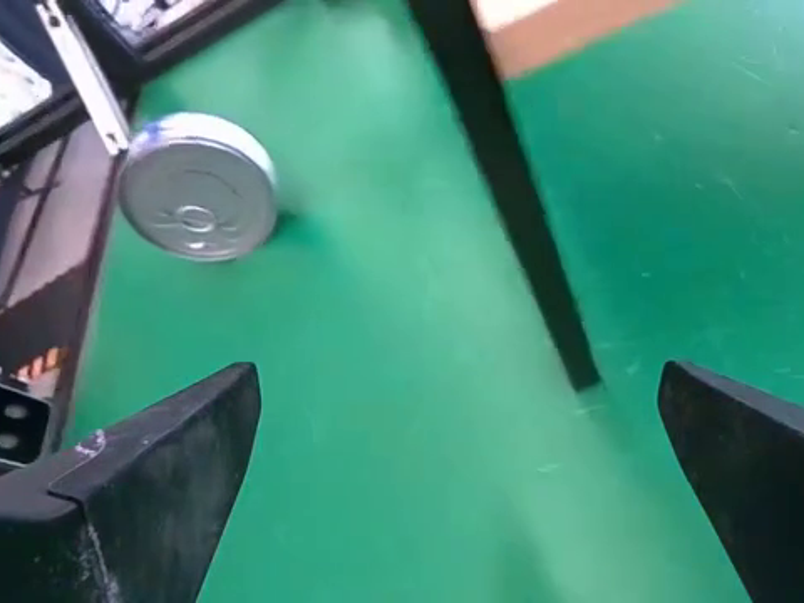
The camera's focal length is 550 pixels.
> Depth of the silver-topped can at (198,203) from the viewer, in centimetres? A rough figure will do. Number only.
31
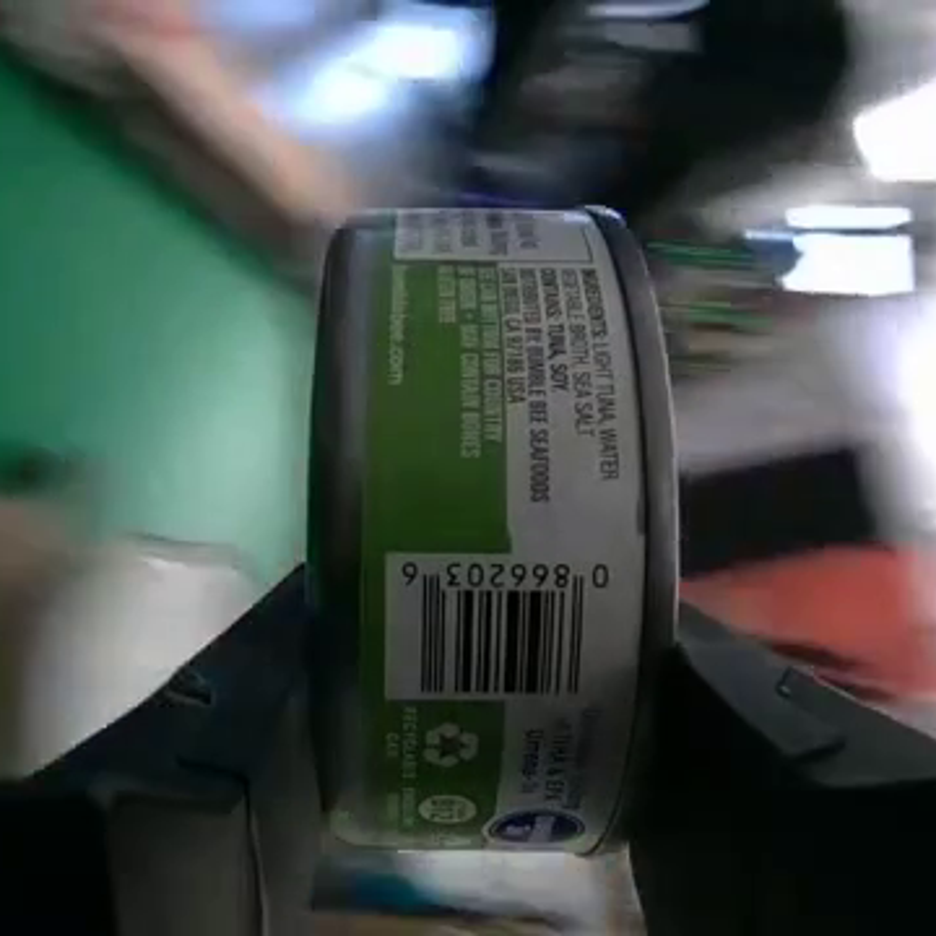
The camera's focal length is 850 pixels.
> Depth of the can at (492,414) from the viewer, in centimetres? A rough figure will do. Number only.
8
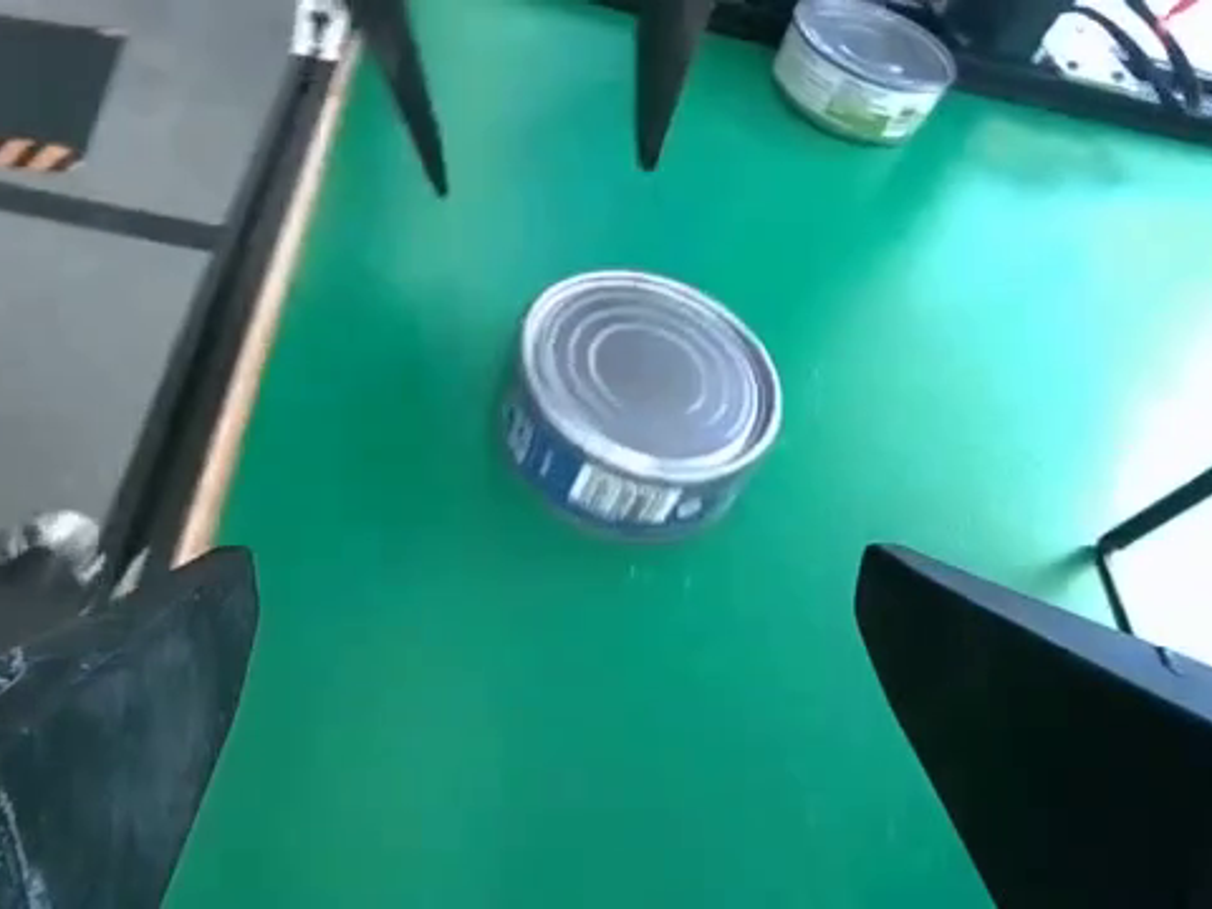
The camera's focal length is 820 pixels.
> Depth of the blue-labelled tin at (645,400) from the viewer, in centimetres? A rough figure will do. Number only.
24
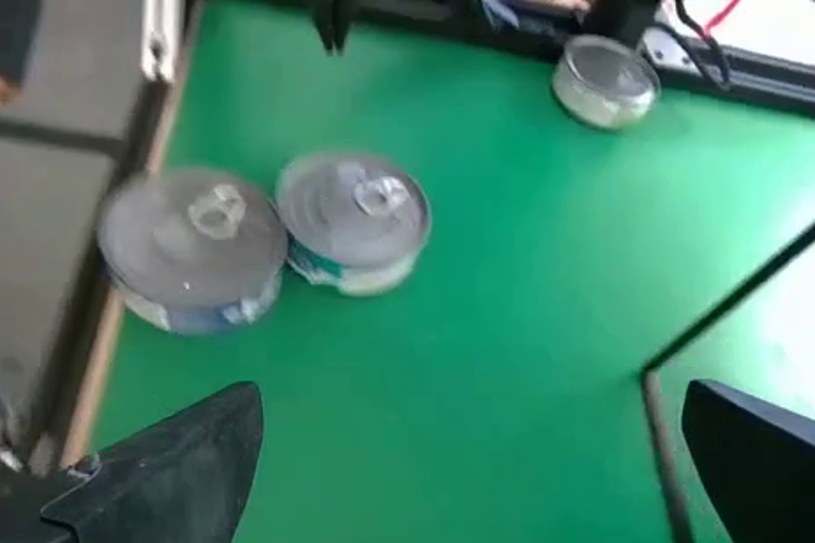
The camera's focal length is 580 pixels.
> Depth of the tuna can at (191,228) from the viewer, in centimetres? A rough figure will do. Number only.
29
